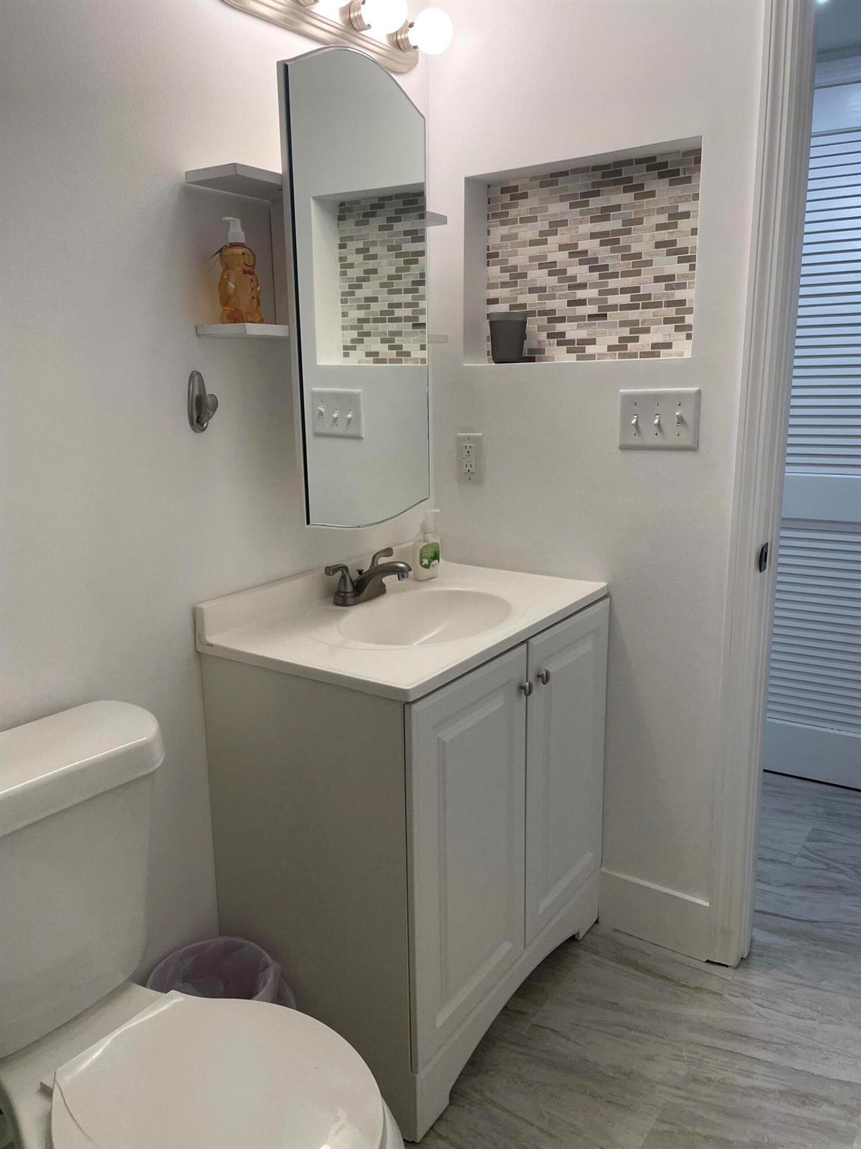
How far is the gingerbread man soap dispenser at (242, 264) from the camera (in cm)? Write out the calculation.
Endpoints: (231, 217), (241, 324)
Real span: about 18.7 cm
Span in the image = sqrt((241 - 231)^2 + (324 - 217)^2) = 107 px
Focal length: about 860 px
Depth = focal length * real span / span in the image = 860 * 18.7 / 107 = 150.3 cm
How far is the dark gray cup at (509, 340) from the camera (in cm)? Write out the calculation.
Endpoints: (507, 311), (507, 363)
Real span: about 12.1 cm
Span in the image = 363 - 311 = 52 px
Depth = focal length * real span / span in the image = 860 * 12.1 / 52 = 200.1 cm
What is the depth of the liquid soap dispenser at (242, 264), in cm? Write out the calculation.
Endpoints: (232, 217), (242, 324)
Real span: about 18.6 cm
Span in the image = sqrt((242 - 232)^2 + (324 - 217)^2) = 107 px
Depth = focal length * real span / span in the image = 860 * 18.6 / 107 = 149.5 cm
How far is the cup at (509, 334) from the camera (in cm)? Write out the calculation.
Endpoints: (507, 311), (507, 363)
Real span: about 12.1 cm
Span in the image = 363 - 311 = 52 px
Depth = focal length * real span / span in the image = 860 * 12.1 / 52 = 200.1 cm
